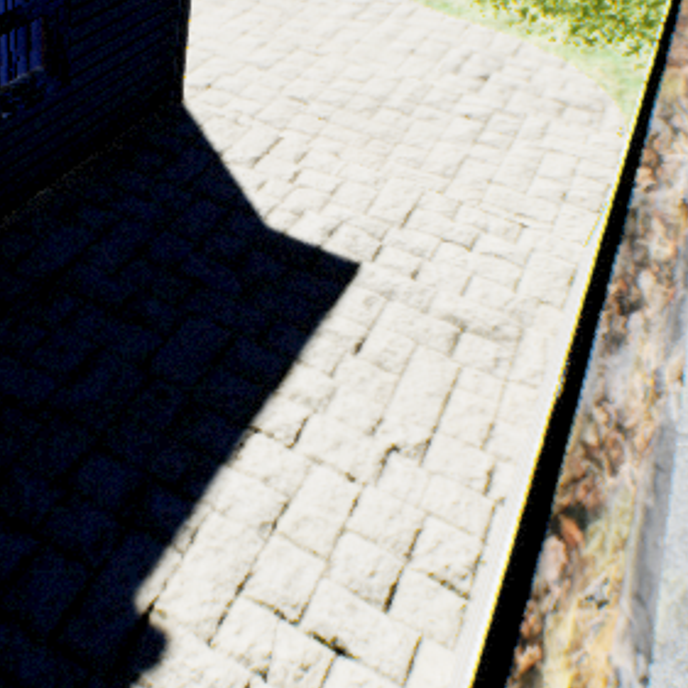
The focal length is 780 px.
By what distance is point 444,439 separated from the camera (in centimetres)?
611

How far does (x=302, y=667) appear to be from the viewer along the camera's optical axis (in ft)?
15.3

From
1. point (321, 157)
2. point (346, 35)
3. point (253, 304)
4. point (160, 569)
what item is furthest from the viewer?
point (346, 35)

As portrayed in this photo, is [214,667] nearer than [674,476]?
No

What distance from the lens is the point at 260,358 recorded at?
6.25 m

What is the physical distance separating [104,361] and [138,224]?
1792 millimetres

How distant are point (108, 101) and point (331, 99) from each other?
10.0 ft

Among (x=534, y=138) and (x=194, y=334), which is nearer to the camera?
(x=194, y=334)

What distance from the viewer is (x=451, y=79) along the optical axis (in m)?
10.6

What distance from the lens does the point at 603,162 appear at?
9678 millimetres

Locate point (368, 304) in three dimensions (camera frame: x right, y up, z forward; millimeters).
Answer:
(161, 371, 6995)

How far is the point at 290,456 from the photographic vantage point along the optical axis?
565cm

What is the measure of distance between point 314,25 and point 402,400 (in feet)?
23.3

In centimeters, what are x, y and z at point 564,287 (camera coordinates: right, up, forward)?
(195, 57, 776)

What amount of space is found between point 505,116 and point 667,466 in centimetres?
907

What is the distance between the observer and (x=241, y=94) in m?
9.29

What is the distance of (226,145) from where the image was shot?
839 centimetres

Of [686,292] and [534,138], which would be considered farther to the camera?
[534,138]

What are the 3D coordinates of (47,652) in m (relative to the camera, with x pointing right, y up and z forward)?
(-1.66, -1.70, 4.31)

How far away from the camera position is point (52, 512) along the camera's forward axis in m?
4.88

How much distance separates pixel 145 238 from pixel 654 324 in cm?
559

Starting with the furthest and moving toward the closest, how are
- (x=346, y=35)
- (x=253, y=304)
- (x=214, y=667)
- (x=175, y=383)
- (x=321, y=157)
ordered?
(x=346, y=35) > (x=321, y=157) > (x=253, y=304) > (x=175, y=383) > (x=214, y=667)

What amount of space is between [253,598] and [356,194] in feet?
15.1
